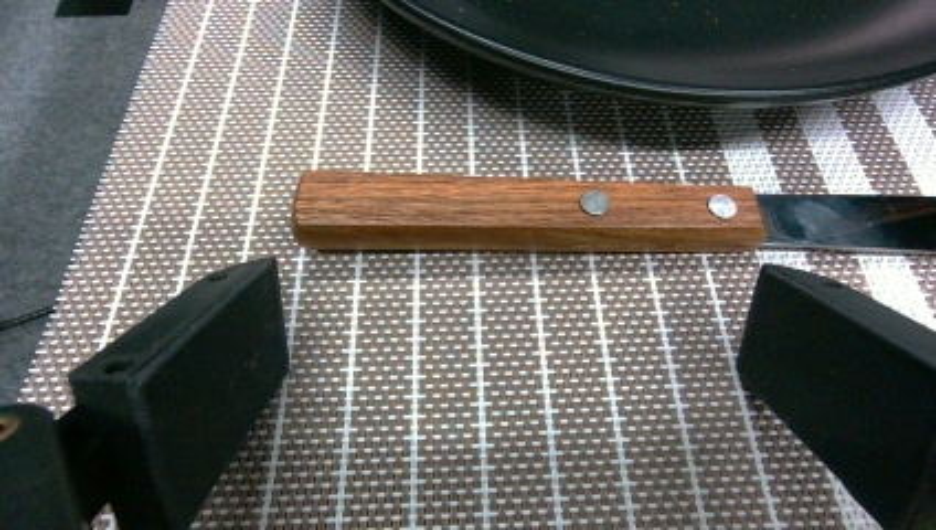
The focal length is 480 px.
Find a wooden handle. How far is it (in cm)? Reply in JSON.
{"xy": [358, 210], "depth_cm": 9.6}
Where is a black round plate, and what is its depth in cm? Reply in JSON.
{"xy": [714, 51], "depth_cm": 12.1}
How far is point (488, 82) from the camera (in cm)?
12.8
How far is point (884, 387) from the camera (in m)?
0.061
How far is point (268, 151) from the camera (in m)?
0.118
